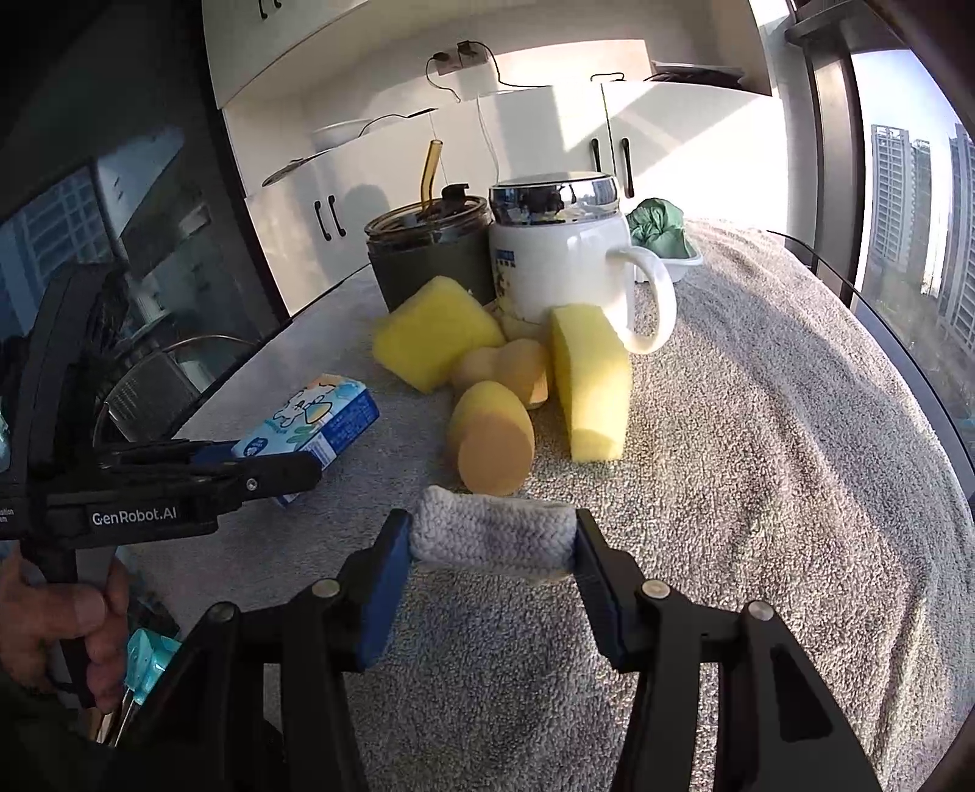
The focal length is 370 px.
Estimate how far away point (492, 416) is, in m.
0.160
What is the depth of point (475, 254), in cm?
21.3
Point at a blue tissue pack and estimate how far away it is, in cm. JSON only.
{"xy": [333, 408], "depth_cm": 17.5}
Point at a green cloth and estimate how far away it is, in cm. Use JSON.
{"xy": [655, 221], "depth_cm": 32.7}
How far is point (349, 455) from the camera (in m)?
0.214
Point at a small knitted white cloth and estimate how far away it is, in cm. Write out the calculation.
Pixel: (468, 532)
Endpoints: (488, 572), (499, 497)
Apparent size = sqrt((499 - 488)^2 + (572 - 497)^2) = 76 px
True size: about 2.3 cm
Depth = focal length * true size / apparent size = 370 * 2.3 / 76 = 11.2 cm
